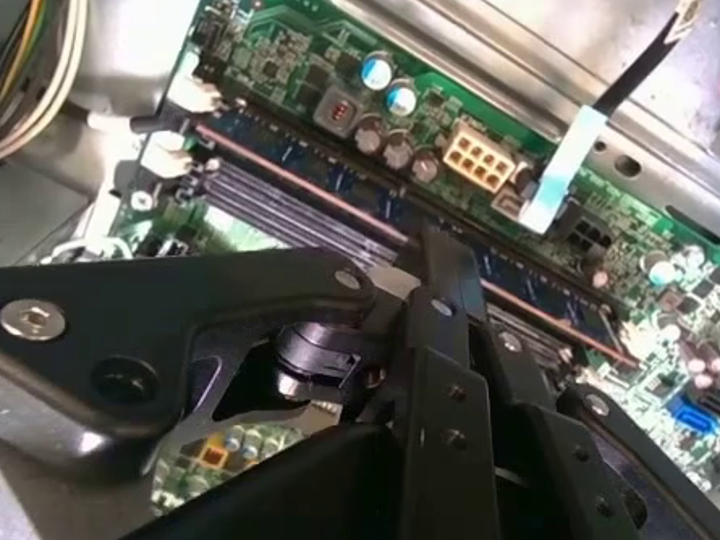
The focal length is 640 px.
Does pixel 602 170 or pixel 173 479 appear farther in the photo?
pixel 173 479

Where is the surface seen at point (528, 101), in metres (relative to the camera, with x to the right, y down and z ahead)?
(0.050, -0.050, 0.186)

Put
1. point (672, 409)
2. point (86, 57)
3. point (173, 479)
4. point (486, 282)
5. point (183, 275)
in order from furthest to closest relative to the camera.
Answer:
point (173, 479), point (672, 409), point (86, 57), point (486, 282), point (183, 275)

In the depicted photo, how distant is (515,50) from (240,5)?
7.8cm

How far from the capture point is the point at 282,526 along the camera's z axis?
0.068m

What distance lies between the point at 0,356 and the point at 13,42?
0.148 metres

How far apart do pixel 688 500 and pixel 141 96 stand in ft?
0.582

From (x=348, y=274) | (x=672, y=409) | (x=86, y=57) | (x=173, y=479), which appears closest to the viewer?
(x=348, y=274)

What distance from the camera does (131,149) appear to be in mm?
203

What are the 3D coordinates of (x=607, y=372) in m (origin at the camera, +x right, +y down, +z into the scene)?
(0.088, 0.037, 0.220)

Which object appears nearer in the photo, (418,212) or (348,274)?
(348,274)

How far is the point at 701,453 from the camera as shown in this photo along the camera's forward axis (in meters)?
0.235

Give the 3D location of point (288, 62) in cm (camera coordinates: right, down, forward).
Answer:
(-1.9, -5.7, 17.9)

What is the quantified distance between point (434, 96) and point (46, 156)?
12.3 cm

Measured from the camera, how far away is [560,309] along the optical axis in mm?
181

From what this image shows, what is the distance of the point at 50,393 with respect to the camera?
0.066m

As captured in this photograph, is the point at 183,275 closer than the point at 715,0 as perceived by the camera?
Yes

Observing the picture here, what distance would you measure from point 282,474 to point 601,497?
4.1 cm

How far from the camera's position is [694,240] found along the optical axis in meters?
0.194

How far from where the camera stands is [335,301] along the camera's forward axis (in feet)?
0.359

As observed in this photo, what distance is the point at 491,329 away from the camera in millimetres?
128

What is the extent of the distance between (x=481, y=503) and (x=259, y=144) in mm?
117

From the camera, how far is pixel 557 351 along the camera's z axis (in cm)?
20.9
